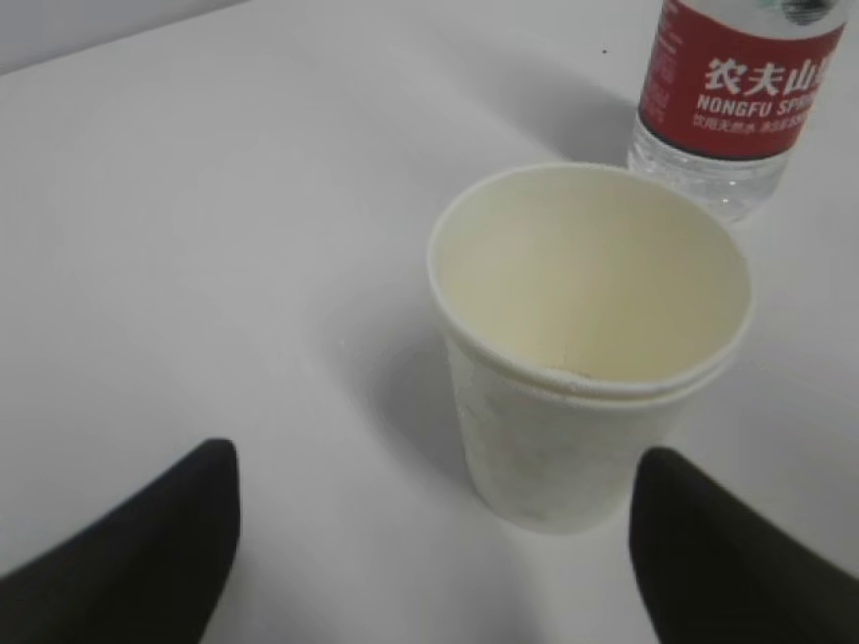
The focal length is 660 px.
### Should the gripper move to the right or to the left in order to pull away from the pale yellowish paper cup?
Left.

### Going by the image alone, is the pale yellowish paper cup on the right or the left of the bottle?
Left.

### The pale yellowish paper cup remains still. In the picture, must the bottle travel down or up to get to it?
Down.

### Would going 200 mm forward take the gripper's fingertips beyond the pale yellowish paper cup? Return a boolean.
True

